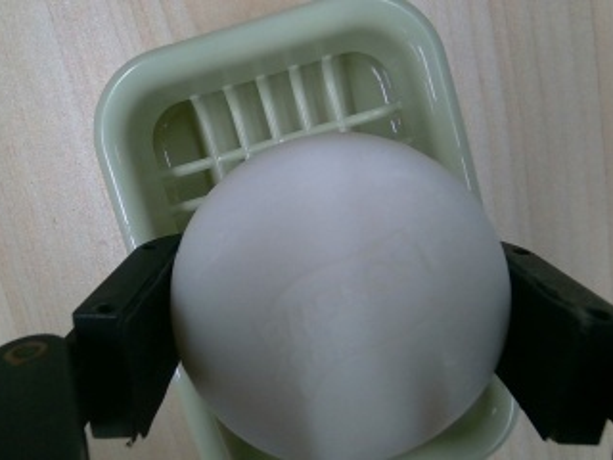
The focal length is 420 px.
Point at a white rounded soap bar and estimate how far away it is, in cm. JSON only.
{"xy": [341, 284], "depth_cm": 6.5}
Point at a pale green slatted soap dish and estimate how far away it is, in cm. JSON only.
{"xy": [297, 66], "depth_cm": 10.2}
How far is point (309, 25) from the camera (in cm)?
9.2
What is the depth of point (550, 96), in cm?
12.7
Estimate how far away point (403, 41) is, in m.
0.094
